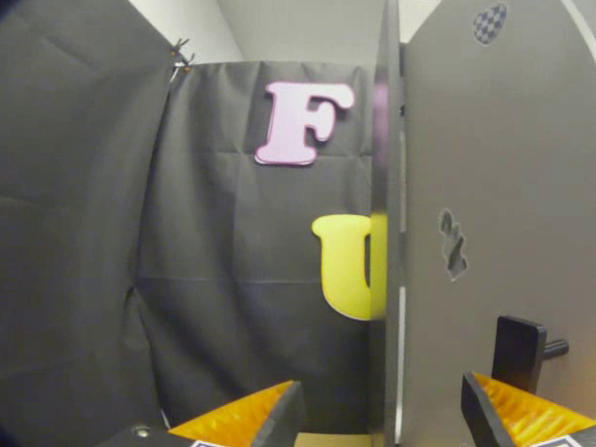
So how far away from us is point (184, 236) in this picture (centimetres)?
80.3

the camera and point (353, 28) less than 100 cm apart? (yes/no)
no

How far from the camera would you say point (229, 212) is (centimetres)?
83.0

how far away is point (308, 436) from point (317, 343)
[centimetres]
34.8

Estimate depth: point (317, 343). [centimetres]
74.7

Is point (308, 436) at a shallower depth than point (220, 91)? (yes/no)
yes

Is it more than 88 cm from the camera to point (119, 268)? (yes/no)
no

